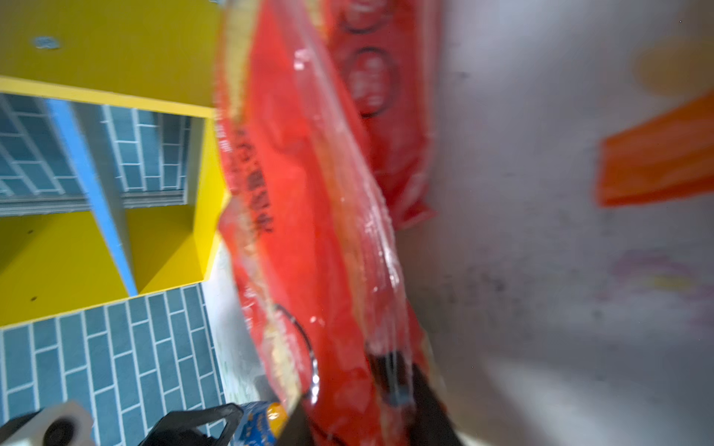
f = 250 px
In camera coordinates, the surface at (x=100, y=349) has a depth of 63.4 cm.
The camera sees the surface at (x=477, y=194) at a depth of 10.1 cm.
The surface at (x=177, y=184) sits 78.1 cm from the camera.
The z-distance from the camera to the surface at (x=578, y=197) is 7.8 cm.
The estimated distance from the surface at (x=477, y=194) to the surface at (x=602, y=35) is 5.2 cm.
